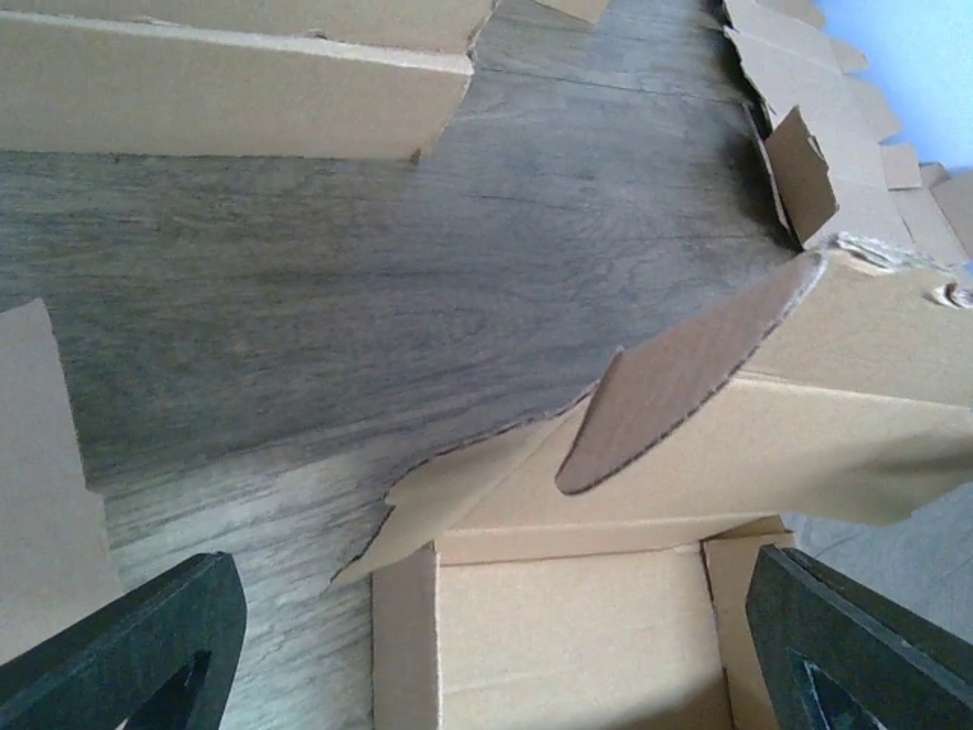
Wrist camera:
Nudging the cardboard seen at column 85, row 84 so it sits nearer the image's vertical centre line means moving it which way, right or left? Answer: right
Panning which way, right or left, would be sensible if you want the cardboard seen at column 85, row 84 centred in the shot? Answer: left
